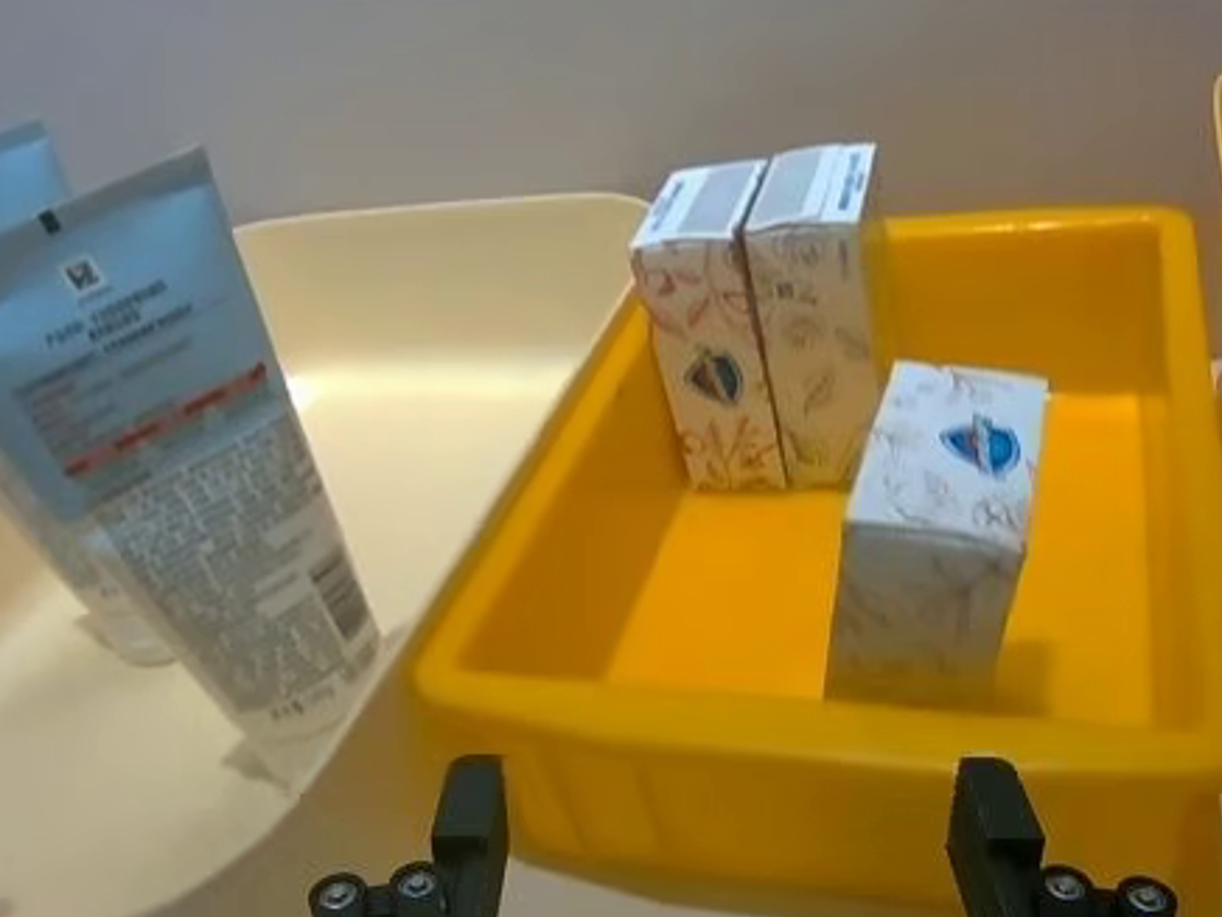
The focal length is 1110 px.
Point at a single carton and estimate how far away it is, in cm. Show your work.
Position in the image: (937, 531)
Opposite edges: (848, 518), (1027, 548)
Apparent span = √((1027 - 848)² + (548 - 518)²) = 181 px
True span ≈ 3.4 cm
Depth = focal length · true span / apparent span = 1110 · 3.4 / 181 = 20.9 cm
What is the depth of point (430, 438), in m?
0.482
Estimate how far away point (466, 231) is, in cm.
47.3
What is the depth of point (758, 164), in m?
0.371
